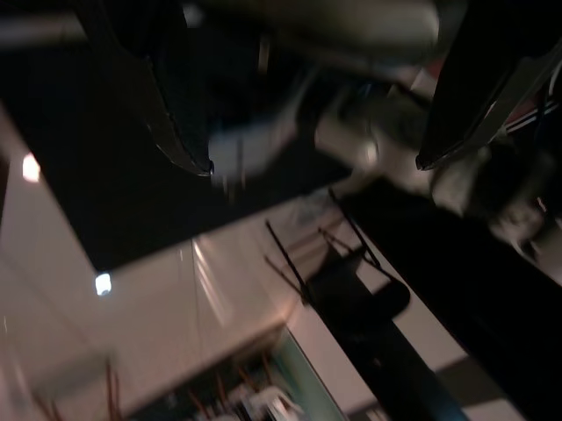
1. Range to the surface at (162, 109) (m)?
0.075
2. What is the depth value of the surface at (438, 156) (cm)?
9.9
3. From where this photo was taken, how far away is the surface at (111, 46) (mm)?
63
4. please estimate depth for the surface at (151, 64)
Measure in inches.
2.6
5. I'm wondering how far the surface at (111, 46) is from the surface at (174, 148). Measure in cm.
3.0
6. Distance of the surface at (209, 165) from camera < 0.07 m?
no
